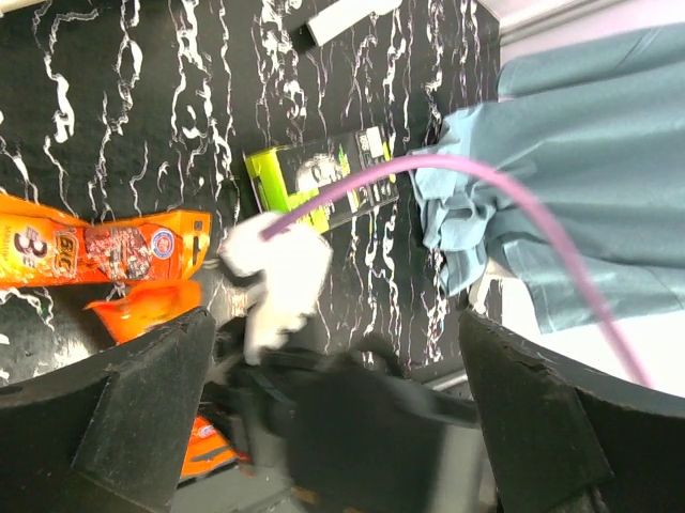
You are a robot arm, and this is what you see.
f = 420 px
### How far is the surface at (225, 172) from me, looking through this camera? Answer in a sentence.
Looking through the camera, the surface at (225, 172) is about 17 inches away.

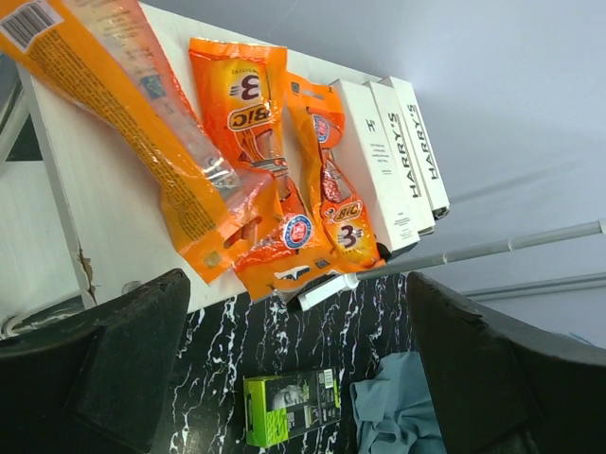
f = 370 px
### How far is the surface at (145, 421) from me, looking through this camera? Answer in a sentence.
Looking through the camera, the surface at (145, 421) is about 4 inches away.

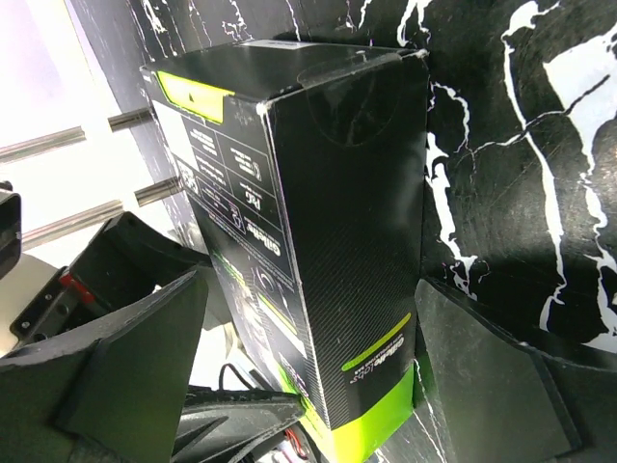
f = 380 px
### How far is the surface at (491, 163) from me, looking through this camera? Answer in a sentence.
Looking through the camera, the surface at (491, 163) is about 4 inches away.

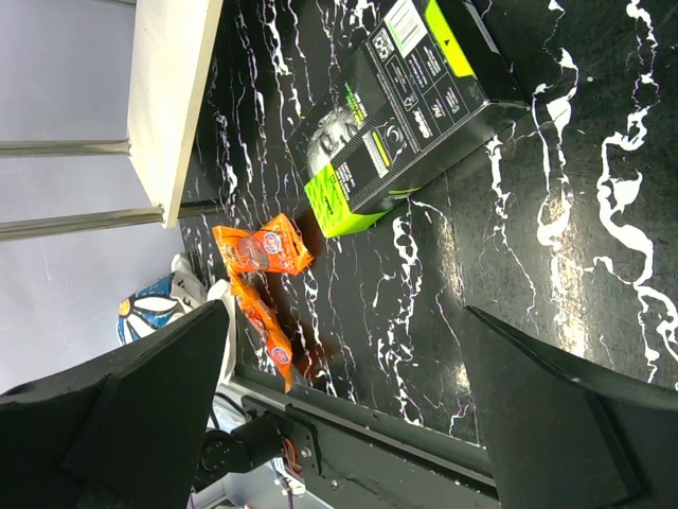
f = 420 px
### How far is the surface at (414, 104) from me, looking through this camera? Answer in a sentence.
Looking through the camera, the surface at (414, 104) is about 11 inches away.

